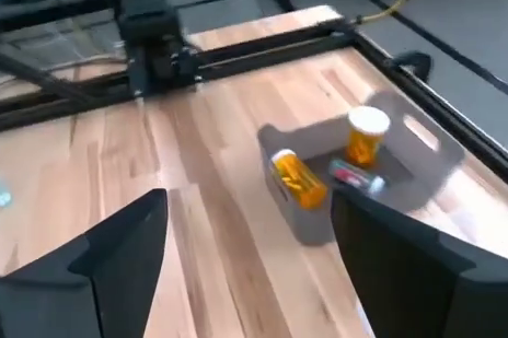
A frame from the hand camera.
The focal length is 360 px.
Query: In the image, to move the white-capped amber bottle to the white cap @ x=370, y=120, is the direction down or up?
Result: up
Query: Can you tell me if the white cap @ x=370, y=120 is narrow enough for a gripper that opens to 1 inch? Return a boolean.
Result: false
